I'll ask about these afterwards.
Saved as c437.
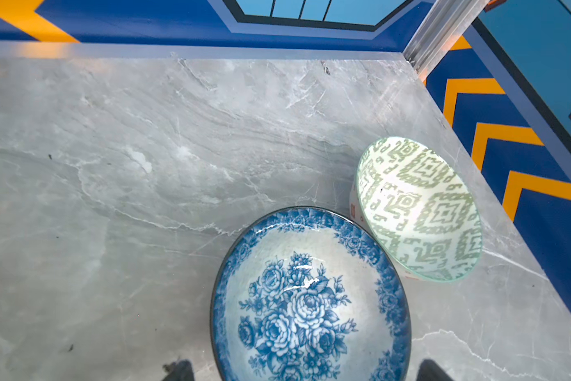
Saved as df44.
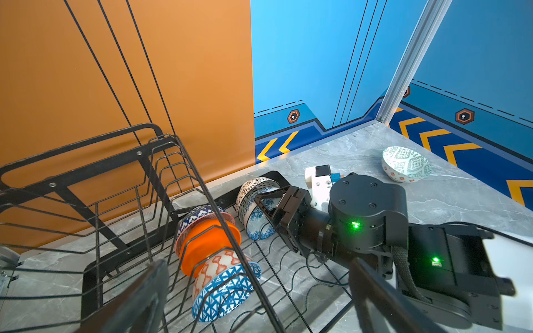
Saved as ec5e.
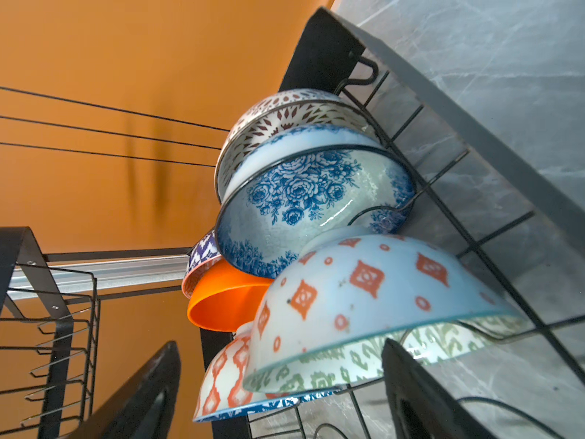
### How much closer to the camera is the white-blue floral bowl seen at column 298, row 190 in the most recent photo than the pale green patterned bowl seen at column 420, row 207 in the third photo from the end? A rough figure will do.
8 cm.

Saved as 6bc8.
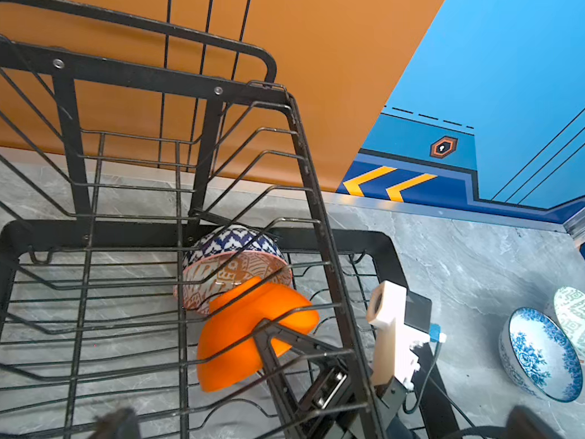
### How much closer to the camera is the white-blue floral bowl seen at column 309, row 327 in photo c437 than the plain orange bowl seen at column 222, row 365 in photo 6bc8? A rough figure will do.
9 cm.

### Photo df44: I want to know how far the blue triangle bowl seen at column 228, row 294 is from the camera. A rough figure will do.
33 cm.

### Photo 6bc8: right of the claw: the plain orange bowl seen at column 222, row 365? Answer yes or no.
No.

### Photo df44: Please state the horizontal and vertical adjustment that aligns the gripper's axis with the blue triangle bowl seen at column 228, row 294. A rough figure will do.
Left: 5 cm; down: 25 cm.

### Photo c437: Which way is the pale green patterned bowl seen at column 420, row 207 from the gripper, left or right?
Right.

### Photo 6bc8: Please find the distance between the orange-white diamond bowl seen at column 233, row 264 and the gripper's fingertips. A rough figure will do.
27 cm.

